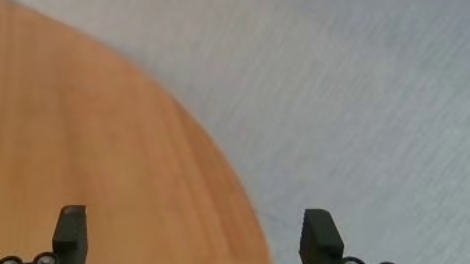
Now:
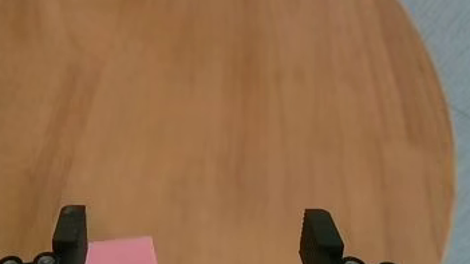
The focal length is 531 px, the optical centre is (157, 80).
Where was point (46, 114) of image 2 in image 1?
out of view
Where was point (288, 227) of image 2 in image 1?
out of view
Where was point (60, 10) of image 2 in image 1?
out of view
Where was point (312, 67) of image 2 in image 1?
[139, 201]
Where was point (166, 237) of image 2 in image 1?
out of view
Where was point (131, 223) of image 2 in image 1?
out of view
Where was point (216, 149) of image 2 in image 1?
out of view
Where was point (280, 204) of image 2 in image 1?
out of view
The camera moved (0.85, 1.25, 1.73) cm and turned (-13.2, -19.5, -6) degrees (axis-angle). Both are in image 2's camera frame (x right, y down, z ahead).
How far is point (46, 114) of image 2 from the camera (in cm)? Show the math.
In image 1: out of view, so can't triangulate
Depth by eye ≈ 29.0 cm
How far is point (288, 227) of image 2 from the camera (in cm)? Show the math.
In image 1: out of view, so can't triangulate
Depth by eye ≈ 27.3 cm
